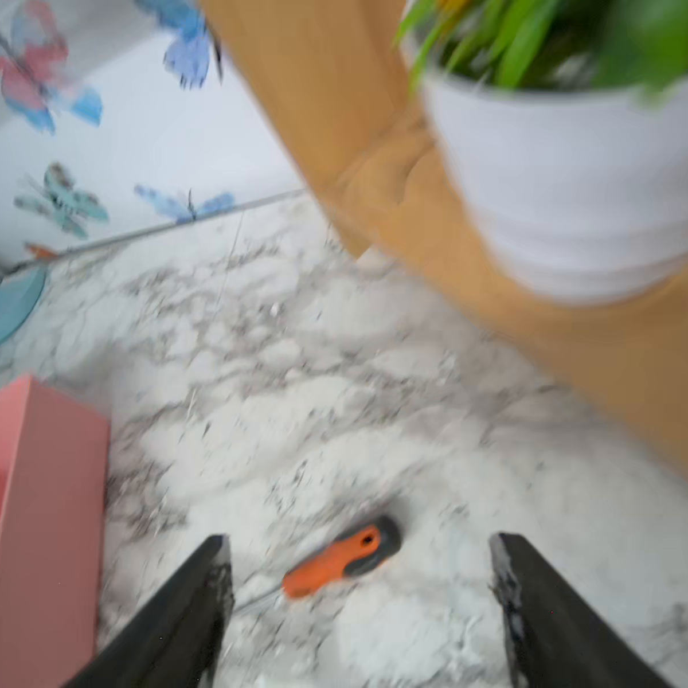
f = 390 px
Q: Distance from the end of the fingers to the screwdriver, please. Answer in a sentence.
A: The fingertips are 5.6in from the screwdriver.
